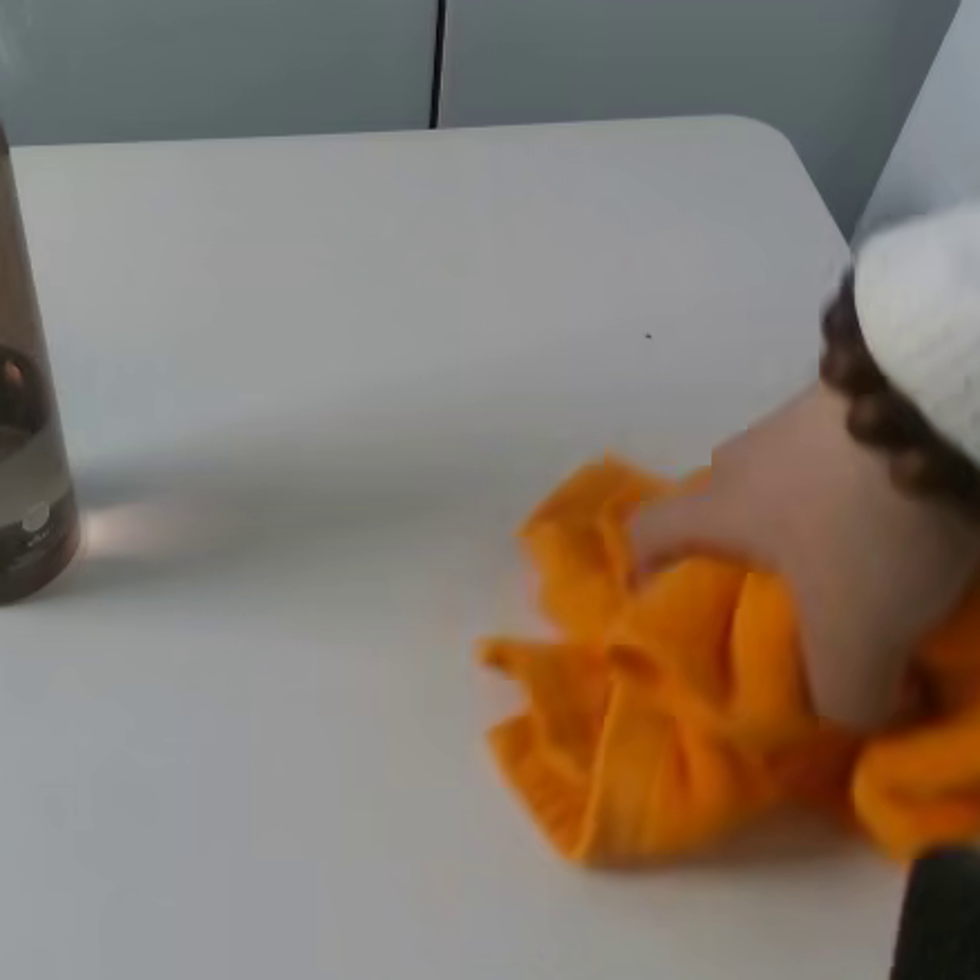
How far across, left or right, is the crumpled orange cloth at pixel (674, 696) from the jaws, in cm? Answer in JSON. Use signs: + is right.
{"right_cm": 10.3}
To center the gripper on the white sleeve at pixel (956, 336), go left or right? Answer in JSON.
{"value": "right"}
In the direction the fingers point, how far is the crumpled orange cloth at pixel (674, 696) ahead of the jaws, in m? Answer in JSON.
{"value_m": 0.232}
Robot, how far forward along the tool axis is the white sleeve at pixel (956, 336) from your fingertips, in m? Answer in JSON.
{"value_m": 0.177}
